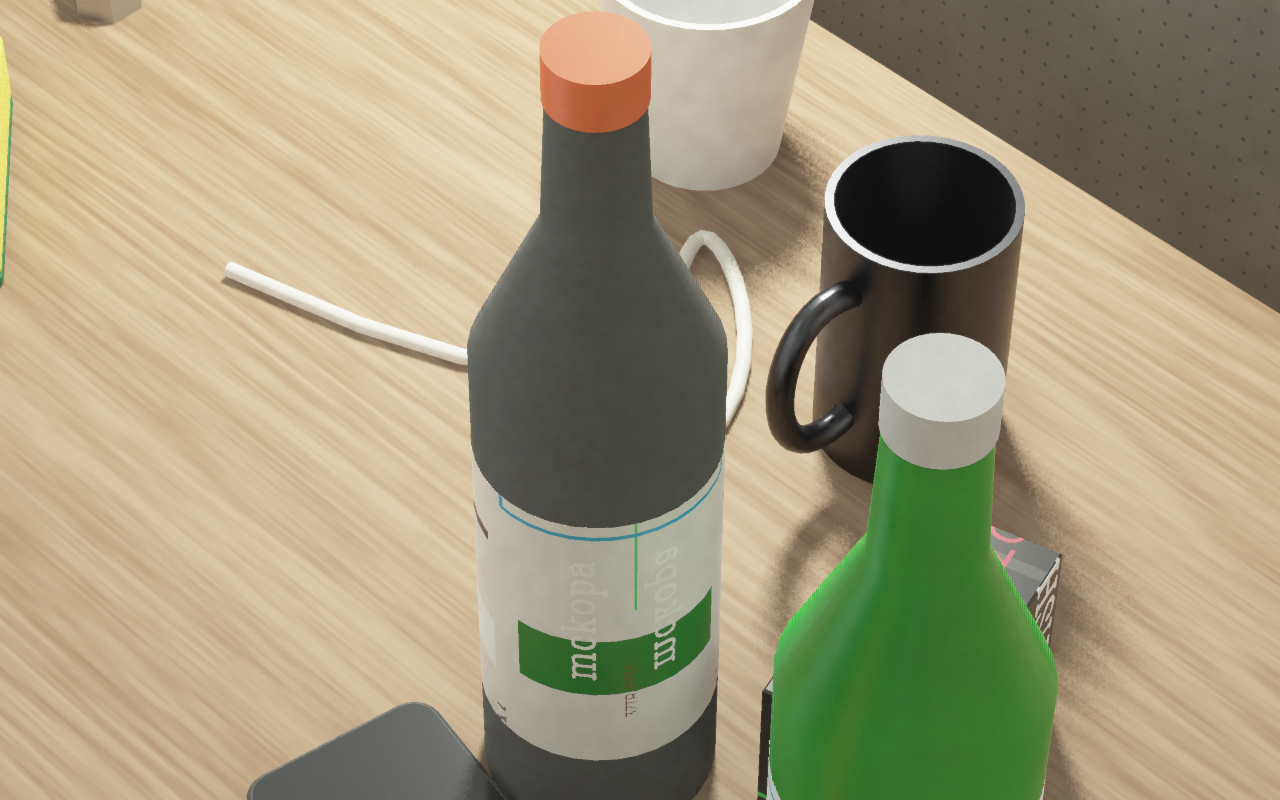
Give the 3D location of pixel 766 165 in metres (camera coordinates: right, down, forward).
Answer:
(0.048, -0.090, 1.347)

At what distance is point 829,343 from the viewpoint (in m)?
1.210

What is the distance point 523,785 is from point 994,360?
323 mm

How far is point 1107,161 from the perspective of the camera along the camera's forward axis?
1450 mm

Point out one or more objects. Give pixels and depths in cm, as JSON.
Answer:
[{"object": "mug", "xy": [893, 301], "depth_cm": 117.1}]

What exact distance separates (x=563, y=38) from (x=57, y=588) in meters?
0.355

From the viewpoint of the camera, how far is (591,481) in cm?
100.9

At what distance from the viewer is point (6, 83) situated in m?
1.354

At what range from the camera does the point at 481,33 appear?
55.26 inches

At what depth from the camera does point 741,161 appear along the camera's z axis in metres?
1.332

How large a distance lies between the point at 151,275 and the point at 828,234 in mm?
276

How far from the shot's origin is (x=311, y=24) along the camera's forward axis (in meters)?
1.407

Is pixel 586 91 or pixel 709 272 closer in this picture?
pixel 586 91

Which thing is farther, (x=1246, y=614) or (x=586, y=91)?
(x=1246, y=614)

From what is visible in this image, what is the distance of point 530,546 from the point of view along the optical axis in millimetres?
1038

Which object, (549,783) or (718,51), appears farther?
(718,51)

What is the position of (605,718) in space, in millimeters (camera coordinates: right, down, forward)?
(-11, 98, 1089)

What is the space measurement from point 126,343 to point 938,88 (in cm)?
40.1
